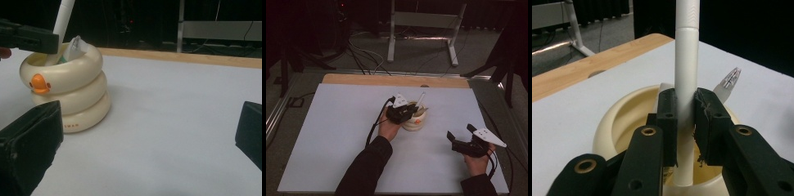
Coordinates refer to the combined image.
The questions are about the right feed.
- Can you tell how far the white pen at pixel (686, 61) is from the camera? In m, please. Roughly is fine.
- approx. 0.09 m
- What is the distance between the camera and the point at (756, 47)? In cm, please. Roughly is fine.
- approx. 60 cm
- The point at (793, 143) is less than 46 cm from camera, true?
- yep
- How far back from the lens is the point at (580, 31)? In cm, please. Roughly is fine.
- approx. 193 cm
